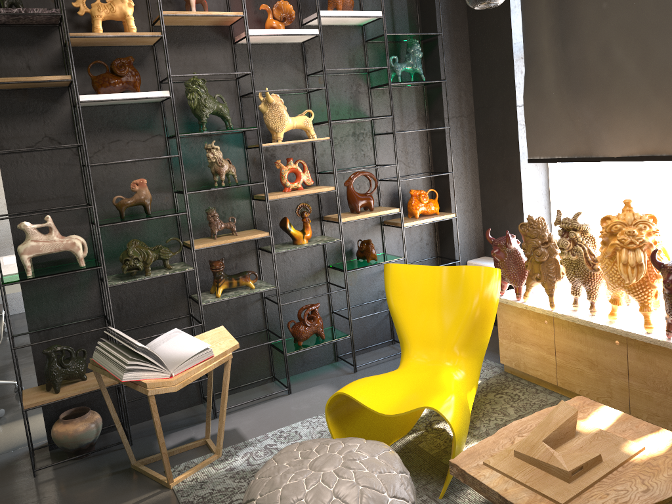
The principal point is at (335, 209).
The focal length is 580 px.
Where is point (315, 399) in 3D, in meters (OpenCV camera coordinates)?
(-0.13, 1.20, 3.66)

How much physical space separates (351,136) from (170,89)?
1390mm

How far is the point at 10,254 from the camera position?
325 cm

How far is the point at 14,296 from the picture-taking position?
10.8ft

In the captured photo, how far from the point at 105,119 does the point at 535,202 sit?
2.97 metres

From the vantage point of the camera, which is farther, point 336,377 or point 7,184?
point 336,377

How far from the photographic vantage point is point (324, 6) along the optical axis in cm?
402

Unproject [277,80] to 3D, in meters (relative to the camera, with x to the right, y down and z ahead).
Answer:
(-0.39, -0.87, 3.89)

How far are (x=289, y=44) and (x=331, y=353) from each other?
2.20 m

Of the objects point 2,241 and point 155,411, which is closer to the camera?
point 155,411

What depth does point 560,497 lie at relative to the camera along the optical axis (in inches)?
78.4

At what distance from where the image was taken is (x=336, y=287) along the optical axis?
13.8ft

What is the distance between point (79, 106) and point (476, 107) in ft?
9.23

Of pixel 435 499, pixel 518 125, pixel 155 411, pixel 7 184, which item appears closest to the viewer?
pixel 435 499

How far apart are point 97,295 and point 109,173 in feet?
2.37

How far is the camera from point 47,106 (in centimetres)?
324

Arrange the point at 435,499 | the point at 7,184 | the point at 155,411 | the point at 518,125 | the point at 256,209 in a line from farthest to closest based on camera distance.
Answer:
the point at 518,125, the point at 256,209, the point at 7,184, the point at 155,411, the point at 435,499

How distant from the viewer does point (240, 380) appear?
12.8 feet

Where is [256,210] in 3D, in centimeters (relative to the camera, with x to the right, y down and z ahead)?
(-53, 1, 387)

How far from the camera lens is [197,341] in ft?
9.98

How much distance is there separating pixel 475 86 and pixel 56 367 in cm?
340

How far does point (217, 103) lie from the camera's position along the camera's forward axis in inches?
138

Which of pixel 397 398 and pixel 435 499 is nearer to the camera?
pixel 435 499
